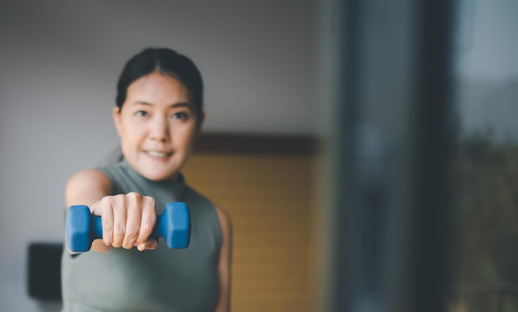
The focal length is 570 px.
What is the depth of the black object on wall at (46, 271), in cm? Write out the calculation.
Edge pixels: (45, 242), (43, 300)
Physical size ≈ 17.3 cm
Apparent size = √((45 - 43)² + (300 - 242)²) = 58 px
Distance from the camera = focal length × physical size / apparent size = 570 × 17.3 / 58 = 170.0 cm
